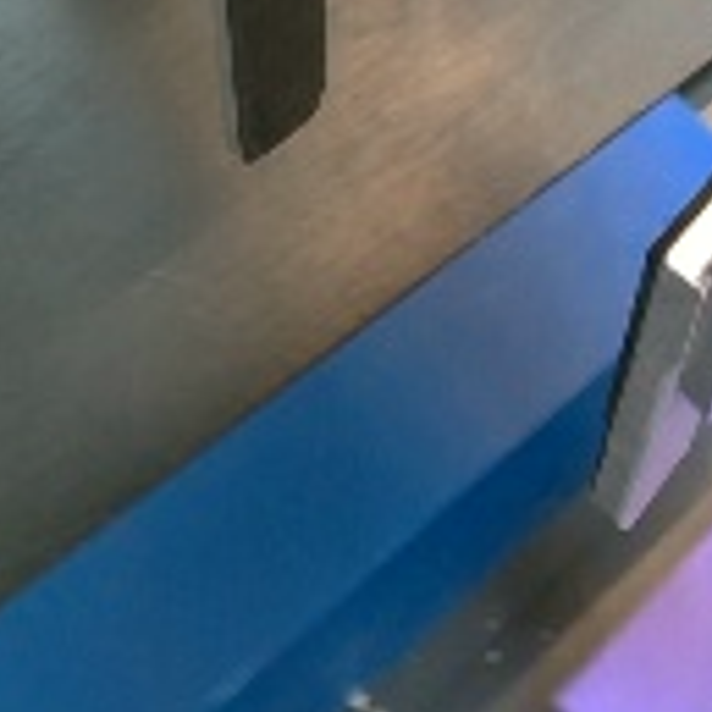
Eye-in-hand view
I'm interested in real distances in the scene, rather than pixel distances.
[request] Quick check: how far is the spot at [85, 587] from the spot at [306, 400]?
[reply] Best guess: 2.0 in.
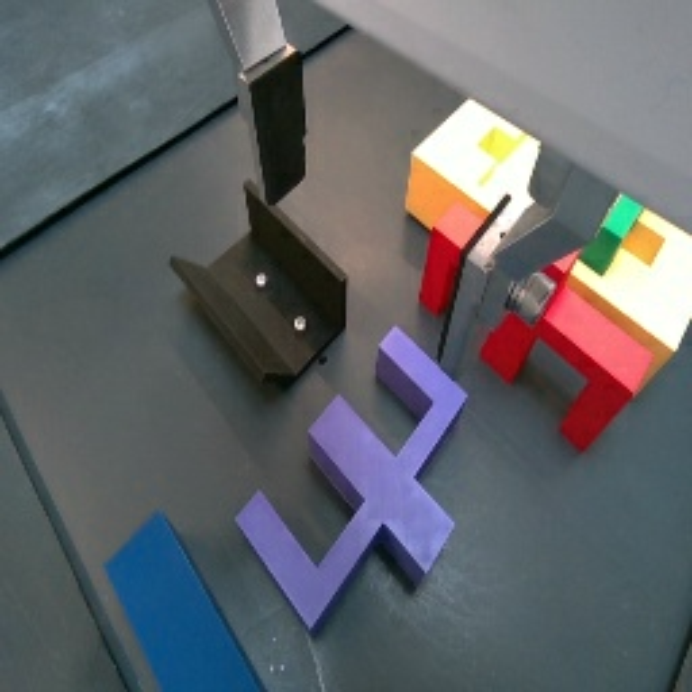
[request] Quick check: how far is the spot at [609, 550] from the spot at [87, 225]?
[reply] Best guess: 19.2 in.
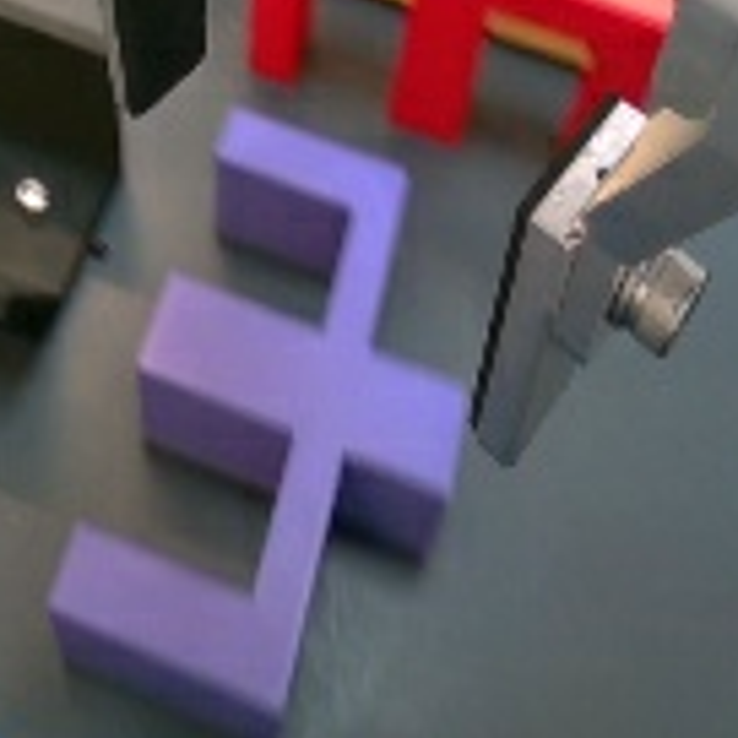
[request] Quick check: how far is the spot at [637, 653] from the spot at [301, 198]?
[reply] Best guess: 6.3 in.
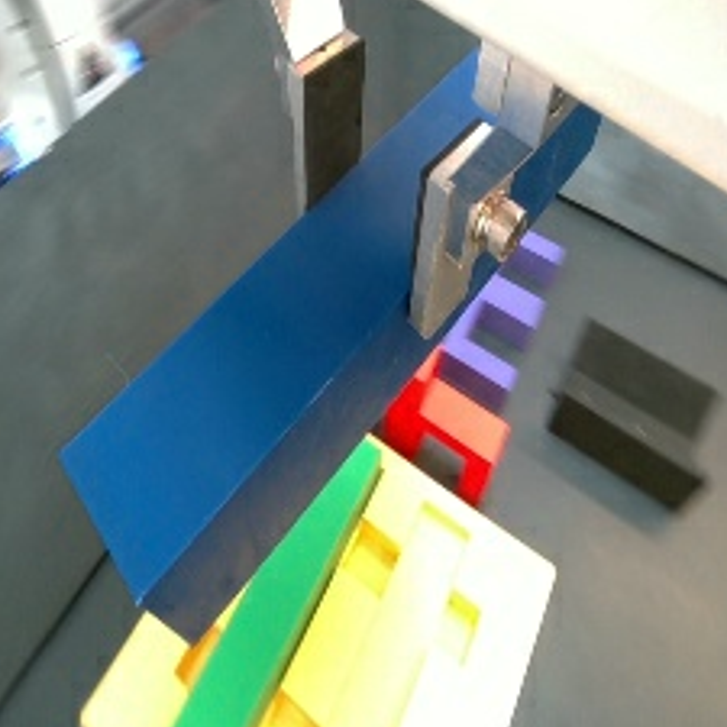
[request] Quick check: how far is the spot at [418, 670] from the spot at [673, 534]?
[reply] Best guess: 9.7 in.
